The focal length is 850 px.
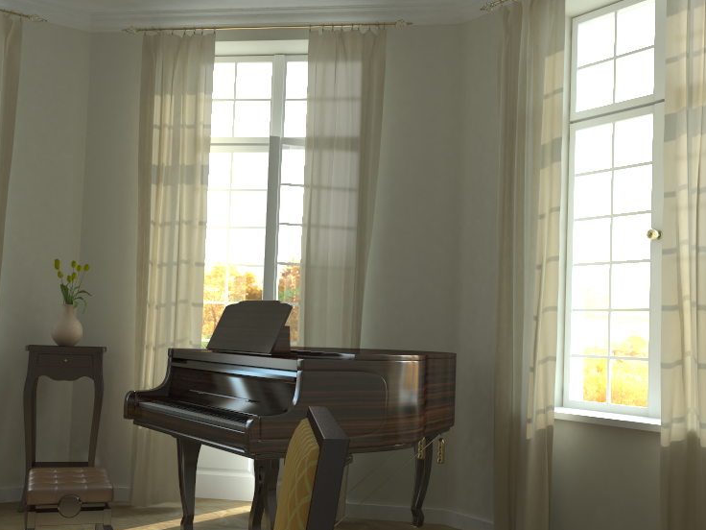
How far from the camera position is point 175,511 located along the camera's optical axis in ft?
19.3

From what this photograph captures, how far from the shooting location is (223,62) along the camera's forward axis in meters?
6.67

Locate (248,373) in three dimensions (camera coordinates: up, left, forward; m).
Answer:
(-0.53, 0.51, 4.13)

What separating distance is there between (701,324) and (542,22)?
212 centimetres

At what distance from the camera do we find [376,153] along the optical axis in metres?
5.90

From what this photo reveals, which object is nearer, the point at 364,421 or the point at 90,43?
the point at 364,421

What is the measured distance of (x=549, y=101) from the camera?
502 centimetres

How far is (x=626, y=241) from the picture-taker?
513 cm

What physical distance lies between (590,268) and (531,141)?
886 millimetres

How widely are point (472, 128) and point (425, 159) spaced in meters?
0.40

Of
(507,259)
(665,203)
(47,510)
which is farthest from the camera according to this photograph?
(507,259)

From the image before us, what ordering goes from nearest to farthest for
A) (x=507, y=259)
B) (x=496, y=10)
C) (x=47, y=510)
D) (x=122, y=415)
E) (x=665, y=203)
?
(x=47, y=510)
(x=665, y=203)
(x=507, y=259)
(x=496, y=10)
(x=122, y=415)

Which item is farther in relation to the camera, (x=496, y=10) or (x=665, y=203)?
(x=496, y=10)

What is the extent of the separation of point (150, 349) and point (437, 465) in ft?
7.17

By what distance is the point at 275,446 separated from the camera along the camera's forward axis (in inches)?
144

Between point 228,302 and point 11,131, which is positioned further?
point 228,302

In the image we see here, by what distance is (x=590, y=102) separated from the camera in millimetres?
5448

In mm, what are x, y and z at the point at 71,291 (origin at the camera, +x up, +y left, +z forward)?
(-198, 2097, 6364)

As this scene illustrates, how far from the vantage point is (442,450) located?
5051 millimetres

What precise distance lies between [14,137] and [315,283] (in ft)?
7.99

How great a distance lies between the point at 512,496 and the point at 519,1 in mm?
3121

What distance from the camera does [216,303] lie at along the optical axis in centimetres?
652

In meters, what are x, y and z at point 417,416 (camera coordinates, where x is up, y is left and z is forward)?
(-0.75, -0.32, 4.21)
